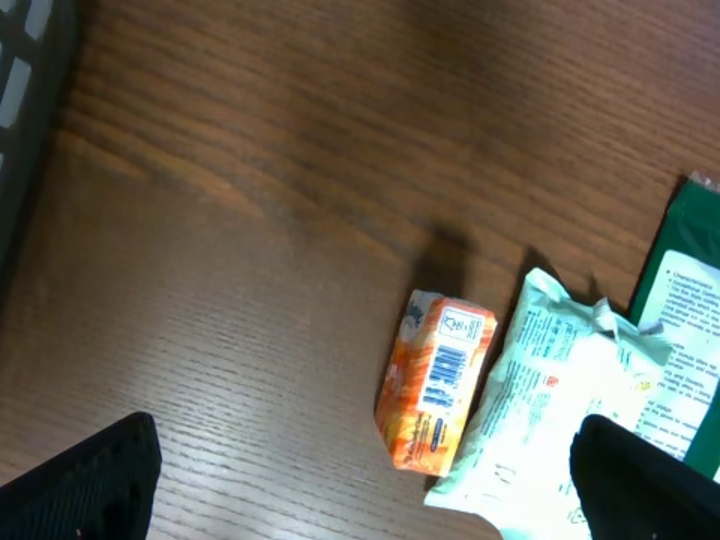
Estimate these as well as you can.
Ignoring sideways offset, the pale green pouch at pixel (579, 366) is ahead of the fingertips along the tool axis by 11.9cm.
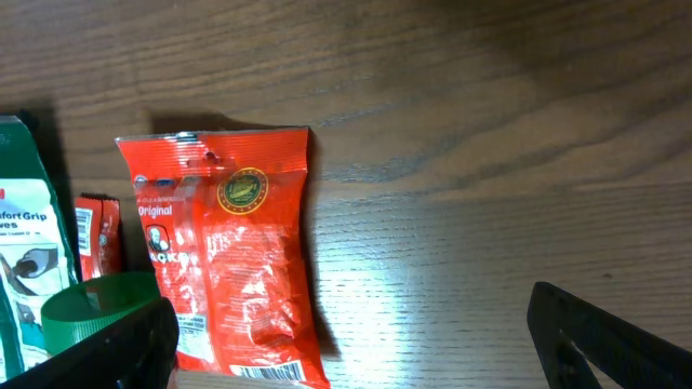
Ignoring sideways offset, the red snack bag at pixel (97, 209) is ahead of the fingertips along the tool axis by 14.1cm.
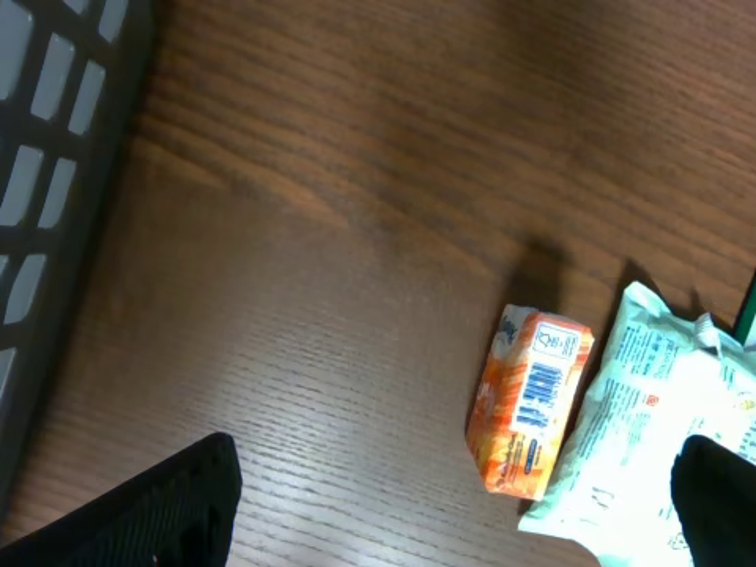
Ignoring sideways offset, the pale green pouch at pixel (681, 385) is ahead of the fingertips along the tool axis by 11.9cm.
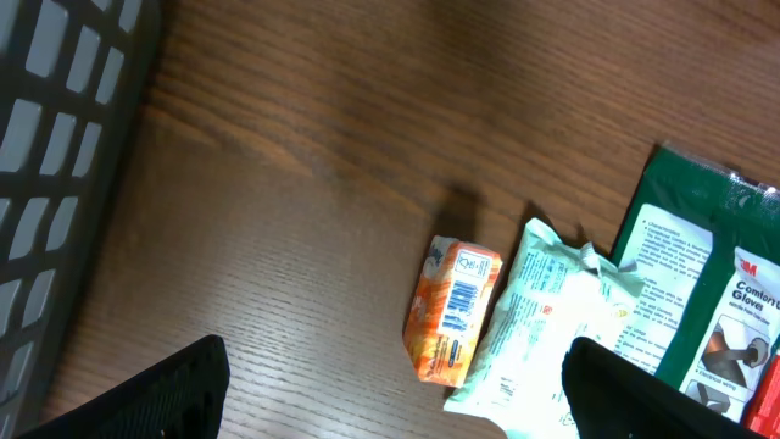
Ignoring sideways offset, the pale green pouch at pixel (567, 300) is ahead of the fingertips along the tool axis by 11.8cm.
